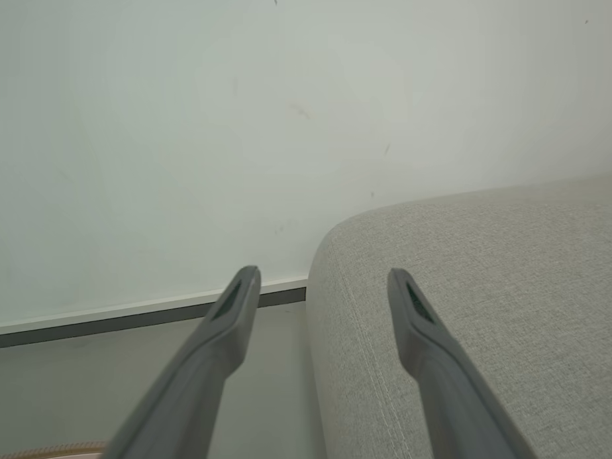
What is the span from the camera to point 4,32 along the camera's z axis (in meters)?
0.485

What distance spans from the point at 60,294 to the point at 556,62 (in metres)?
1.088

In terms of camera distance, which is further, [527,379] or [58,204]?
[58,204]

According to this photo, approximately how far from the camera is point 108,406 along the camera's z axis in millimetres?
574

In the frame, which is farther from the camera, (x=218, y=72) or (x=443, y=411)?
(x=218, y=72)

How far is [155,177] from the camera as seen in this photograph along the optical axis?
1.983 ft

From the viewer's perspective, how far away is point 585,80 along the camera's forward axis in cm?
59.2

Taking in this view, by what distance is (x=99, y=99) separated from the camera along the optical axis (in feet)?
1.769

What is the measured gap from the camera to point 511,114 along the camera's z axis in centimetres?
61.3

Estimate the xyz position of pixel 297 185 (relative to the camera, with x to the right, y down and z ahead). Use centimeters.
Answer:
(-2.2, -8.6, 64.0)

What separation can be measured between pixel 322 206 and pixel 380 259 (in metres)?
0.356

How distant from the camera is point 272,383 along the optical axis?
587mm

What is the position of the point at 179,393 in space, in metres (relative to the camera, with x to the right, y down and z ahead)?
(-0.026, 0.033, 0.063)

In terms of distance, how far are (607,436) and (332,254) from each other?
0.918 ft

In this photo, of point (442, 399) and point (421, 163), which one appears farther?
point (421, 163)

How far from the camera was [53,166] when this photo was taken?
22.71 inches

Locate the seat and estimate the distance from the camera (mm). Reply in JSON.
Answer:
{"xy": [565, 289], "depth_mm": 227}

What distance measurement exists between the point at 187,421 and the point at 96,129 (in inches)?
24.77
